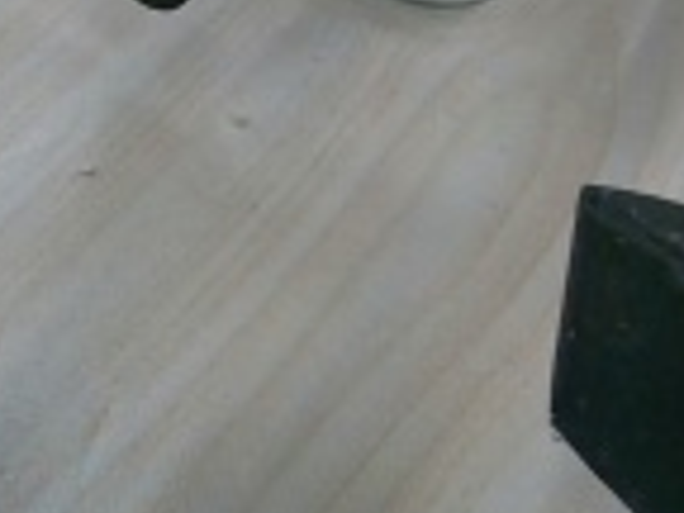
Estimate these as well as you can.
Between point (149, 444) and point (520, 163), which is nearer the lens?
point (149, 444)

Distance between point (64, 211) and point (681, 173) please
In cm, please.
8.9 centimeters

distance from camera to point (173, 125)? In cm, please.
15.1 centimeters

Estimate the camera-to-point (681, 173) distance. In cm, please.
16.3 centimeters

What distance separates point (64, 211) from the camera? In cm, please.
14.1 centimeters

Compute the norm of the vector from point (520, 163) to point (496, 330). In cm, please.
2.8 centimeters

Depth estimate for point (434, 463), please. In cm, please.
13.4 centimeters

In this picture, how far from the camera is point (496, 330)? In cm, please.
14.5 centimeters

